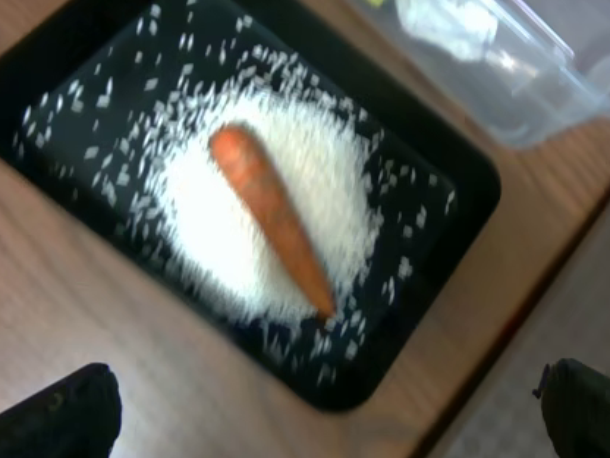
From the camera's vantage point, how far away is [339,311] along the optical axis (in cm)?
30.1

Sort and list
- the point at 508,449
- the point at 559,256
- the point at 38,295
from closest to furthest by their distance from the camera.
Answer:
the point at 38,295
the point at 508,449
the point at 559,256

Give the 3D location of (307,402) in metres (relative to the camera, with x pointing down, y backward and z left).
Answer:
(0.105, -0.291, -0.002)

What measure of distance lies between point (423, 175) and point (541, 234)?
100 millimetres

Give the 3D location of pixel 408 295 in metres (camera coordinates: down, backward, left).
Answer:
(0.043, -0.307, -0.067)

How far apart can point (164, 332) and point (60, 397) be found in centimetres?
21.3

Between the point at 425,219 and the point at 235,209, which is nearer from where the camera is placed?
the point at 235,209

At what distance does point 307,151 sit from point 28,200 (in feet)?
0.557

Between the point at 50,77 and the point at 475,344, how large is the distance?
31.9cm

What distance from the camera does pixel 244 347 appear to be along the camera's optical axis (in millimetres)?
289

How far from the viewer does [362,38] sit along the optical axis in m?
0.341

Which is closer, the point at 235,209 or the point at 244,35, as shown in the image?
the point at 235,209

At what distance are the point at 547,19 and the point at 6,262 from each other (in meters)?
0.416

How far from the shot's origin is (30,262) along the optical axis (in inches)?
11.04

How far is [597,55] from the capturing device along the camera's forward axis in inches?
13.62

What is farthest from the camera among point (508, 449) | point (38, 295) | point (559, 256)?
point (559, 256)

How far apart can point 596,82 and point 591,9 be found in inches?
2.40

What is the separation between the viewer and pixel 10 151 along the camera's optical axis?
28.7 cm

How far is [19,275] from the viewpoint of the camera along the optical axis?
278 mm

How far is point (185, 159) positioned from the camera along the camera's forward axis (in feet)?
0.989

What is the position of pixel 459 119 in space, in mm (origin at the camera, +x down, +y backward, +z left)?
(-80, -343, -114)

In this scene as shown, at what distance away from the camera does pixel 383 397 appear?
299 millimetres

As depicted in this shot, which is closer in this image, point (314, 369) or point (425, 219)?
point (314, 369)
